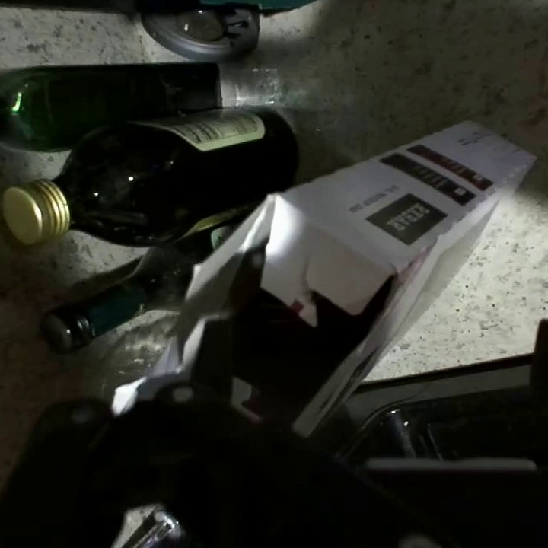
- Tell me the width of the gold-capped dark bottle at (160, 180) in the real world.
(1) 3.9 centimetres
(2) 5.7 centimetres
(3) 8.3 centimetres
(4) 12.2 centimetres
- (3)
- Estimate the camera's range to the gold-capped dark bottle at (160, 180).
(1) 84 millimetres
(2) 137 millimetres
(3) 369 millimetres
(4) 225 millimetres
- (3)
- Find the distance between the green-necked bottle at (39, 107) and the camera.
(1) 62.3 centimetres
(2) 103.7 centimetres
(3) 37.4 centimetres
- (3)
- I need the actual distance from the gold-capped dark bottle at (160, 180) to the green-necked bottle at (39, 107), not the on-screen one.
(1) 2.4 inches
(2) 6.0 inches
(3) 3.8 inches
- (3)
